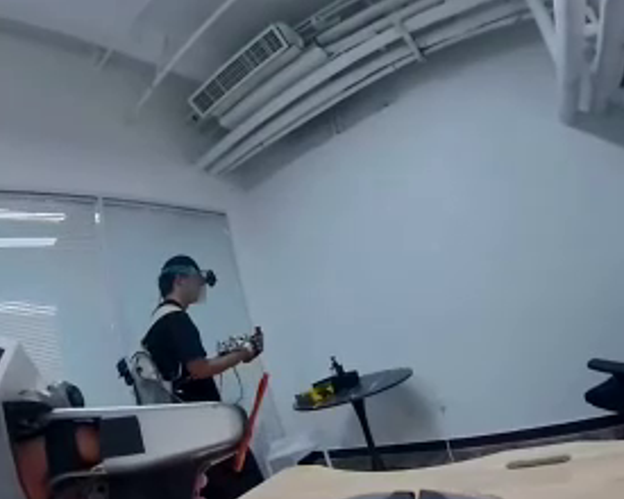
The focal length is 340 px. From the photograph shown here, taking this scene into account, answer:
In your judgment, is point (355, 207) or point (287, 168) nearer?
point (355, 207)

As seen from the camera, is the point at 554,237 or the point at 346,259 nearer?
the point at 554,237

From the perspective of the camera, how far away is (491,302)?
1887mm

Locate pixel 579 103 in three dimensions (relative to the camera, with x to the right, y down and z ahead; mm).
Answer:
(1481, -956, 1606)

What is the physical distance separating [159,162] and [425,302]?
225.4 centimetres

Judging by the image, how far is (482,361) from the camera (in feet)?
6.198

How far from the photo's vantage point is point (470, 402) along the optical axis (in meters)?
1.916

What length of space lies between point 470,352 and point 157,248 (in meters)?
2.286

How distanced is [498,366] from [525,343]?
0.232 metres

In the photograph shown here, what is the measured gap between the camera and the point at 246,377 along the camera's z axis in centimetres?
270.2

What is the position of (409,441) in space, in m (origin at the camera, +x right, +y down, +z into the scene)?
(0.657, 1.386, 2.161)

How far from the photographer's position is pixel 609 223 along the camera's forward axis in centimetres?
149.3

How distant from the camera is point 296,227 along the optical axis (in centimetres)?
284.8

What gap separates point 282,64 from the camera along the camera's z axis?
2296 millimetres

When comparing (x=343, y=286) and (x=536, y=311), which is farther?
(x=343, y=286)

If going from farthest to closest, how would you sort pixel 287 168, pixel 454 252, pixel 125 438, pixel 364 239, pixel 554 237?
1. pixel 287 168
2. pixel 364 239
3. pixel 454 252
4. pixel 554 237
5. pixel 125 438

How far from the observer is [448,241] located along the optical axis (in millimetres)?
2095

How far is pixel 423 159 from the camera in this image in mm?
2255

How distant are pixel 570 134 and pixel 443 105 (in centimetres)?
85.9

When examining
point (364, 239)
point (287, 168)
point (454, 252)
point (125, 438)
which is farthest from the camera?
point (287, 168)

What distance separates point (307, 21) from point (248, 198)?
152.1 cm

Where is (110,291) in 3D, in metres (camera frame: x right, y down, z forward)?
(-1.310, 0.223, 2.197)

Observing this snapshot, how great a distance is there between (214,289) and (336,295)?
96.5 centimetres
